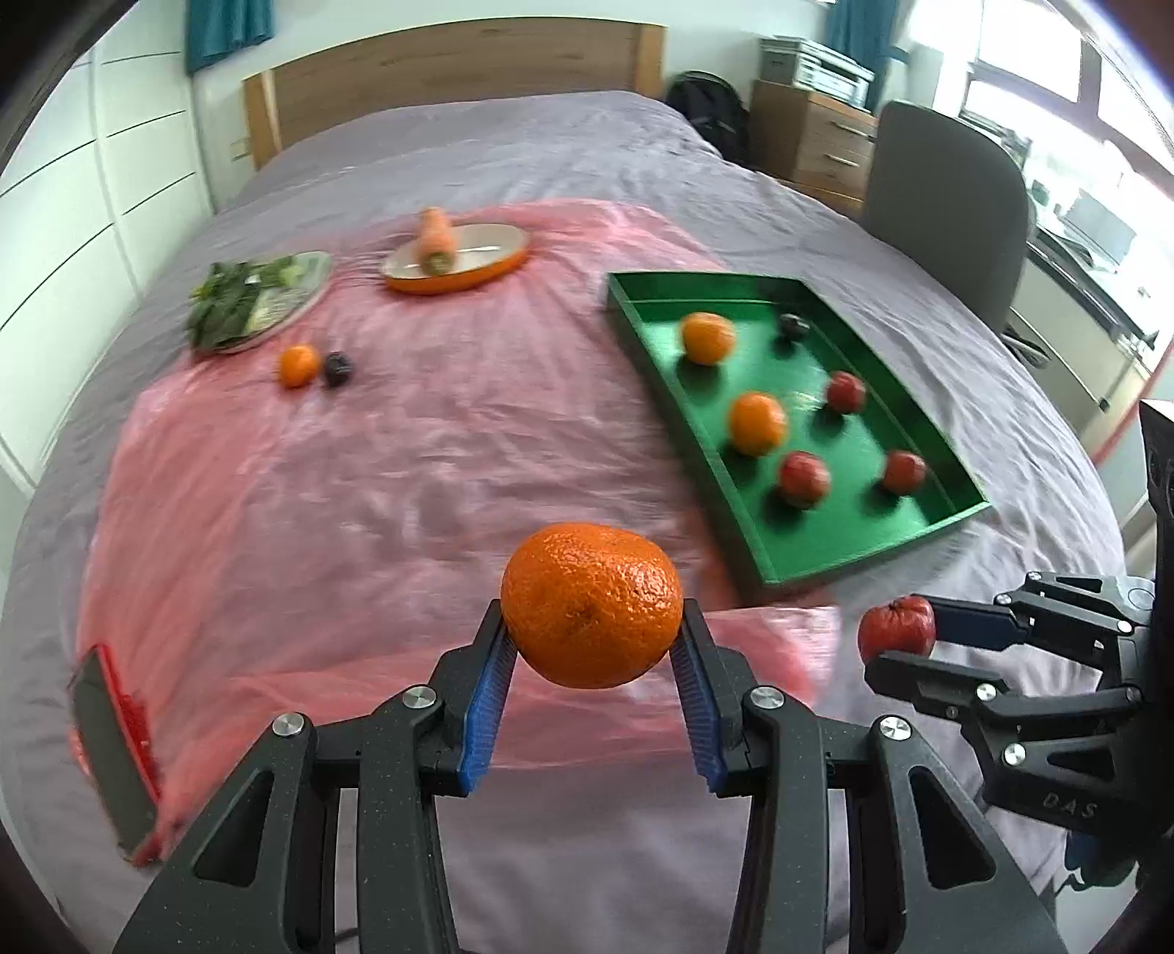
If you cropped rows off the bottom of the photo one at a time, which of the red apple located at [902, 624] or the carrot would disappear first? Answer in JSON.
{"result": "the red apple"}
If this photo were rotated a quarter turn clockwise, would the red apple end up below or above the large orange located at [588, 597]? Answer in JSON.
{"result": "below"}
If you scanned the image starting at its right edge, which would you reach last, the carrot or the red apple? Answer in JSON.
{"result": "the carrot"}
Using a camera frame where z increases straight out from the lens, is the z value of the large orange located at [588, 597] smaller than that of the carrot? Answer in JSON.
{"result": "yes"}
